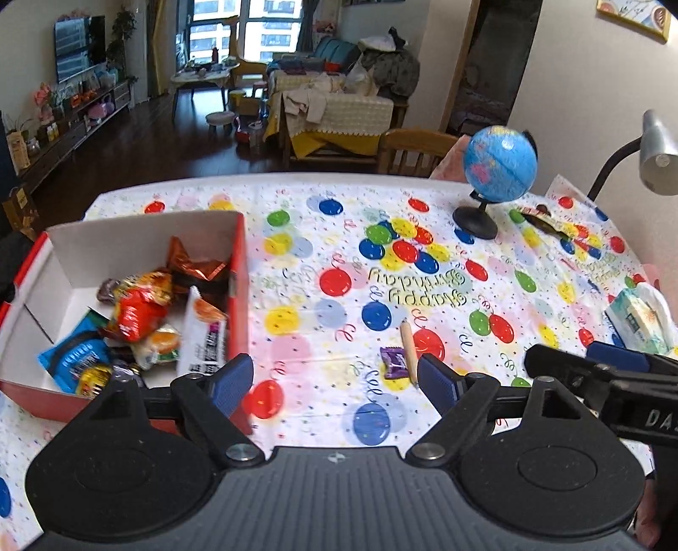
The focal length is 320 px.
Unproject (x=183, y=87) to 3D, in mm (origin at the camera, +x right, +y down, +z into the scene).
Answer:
(-1647, -2111, 2668)

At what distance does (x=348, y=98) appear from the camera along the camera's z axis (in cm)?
172.4

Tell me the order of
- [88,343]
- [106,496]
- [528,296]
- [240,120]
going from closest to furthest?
[106,496] → [88,343] → [528,296] → [240,120]

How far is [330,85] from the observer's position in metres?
1.87

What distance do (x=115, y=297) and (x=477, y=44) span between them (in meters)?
5.42

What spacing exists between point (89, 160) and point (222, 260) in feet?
9.54

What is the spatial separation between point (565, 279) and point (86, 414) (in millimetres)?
654

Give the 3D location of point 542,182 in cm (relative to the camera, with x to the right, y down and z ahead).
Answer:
(75.8, -36.9, 94.0)

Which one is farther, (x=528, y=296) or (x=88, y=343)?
(x=528, y=296)

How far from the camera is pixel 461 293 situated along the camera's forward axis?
17.20 inches

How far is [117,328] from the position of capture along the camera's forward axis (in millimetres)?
260

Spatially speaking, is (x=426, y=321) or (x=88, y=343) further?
(x=426, y=321)

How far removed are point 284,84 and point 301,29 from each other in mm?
2504

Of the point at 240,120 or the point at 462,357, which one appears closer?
the point at 462,357

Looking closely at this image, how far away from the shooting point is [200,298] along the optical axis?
11.86 inches

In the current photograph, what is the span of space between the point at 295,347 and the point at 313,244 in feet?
0.59

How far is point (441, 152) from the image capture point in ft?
2.99

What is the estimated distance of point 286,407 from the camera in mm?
294

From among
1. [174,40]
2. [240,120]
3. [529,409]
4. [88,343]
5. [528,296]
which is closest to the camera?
[529,409]

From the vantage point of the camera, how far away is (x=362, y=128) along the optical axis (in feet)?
6.12

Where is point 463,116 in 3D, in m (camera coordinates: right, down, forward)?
(1.384, -1.795, 2.890)

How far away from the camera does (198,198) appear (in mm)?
521

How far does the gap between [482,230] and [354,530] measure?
59.3 centimetres
